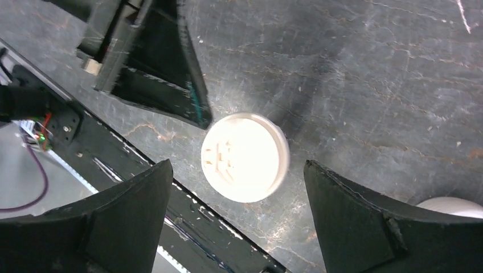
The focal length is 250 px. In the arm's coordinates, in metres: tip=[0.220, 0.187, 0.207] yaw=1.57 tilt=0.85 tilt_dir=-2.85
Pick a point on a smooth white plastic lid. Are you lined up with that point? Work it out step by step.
Smooth white plastic lid: pixel (245, 156)
Spot straight below the gripper: (265, 148)
Error right in the image ≈ -0.020 m
Error up in the image ≈ -0.008 m
Image right, in the arm's axes = (cos(yaw), sin(yaw)) = (cos(1.57), sin(1.57)) = (0.001, 1.000)
Image up, in the arm's axes = (-sin(yaw), cos(yaw)) = (-1.000, 0.001)
Move = error right × image right + error up × image up = -0.020 × (0.001, 1.000) + (-0.008) × (-1.000, 0.001) = (0.008, -0.020) m
New position = tip + move = (0.220, 0.187) + (0.008, -0.020) = (0.228, 0.167) m
Distance to move = √(0.008² + (-0.020)²) = 0.022 m
Lined up (within 0.02 m)? 0.022 ≥ 0.02, so no
